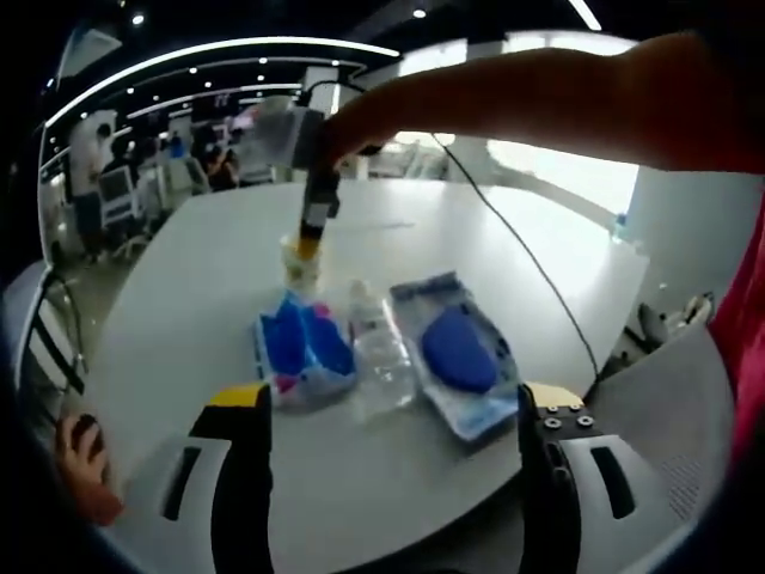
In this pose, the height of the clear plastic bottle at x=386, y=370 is 0.05 m.
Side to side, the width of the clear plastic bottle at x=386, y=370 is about 0.05 m.
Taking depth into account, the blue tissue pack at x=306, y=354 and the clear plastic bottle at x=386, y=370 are 0.08 m apart.
